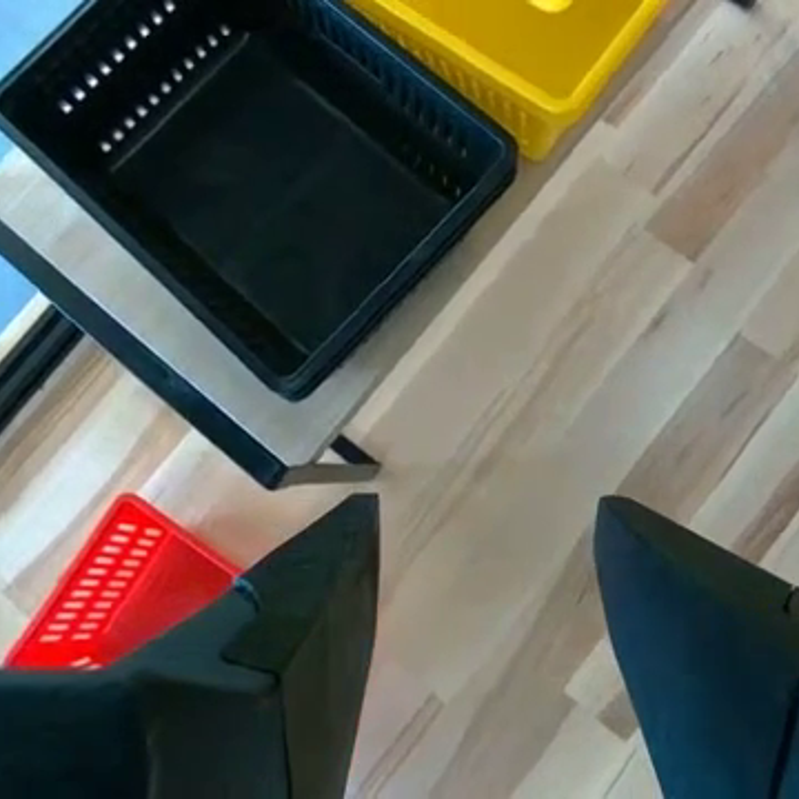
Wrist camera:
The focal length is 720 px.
Someone sees this photo directly on a screen. Which half, right or left, should they look at to find the part of the red basket at column 147, row 575? -> left
If the camera turned toward the red basket at column 147, row 575 and badly overshot, from which edge of the view would the red basket at column 147, row 575 leave, right or left? -> right
